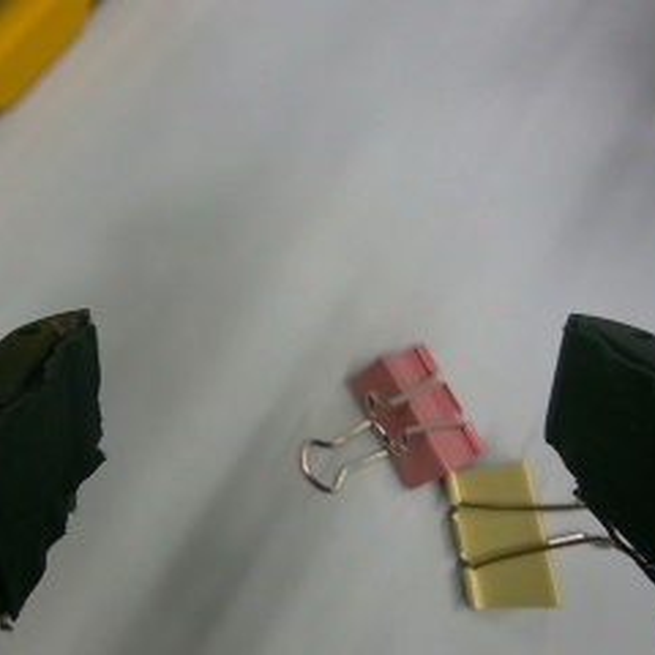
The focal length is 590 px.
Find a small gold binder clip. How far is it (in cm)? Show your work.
Location: (506, 544)
Edges: (520, 462), (544, 608)
Size in the image = √((544 - 520)² + (608 - 462)²) = 148 px
Physical size ≈ 4.0 cm
Depth = focal length × physical size / size in the image = 590 × 4.0 / 148 = 15.9 cm
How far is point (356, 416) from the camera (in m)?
0.202
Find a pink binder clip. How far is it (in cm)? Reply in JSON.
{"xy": [432, 443], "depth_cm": 17.9}
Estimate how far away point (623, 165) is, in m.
0.239
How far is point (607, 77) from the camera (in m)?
0.253
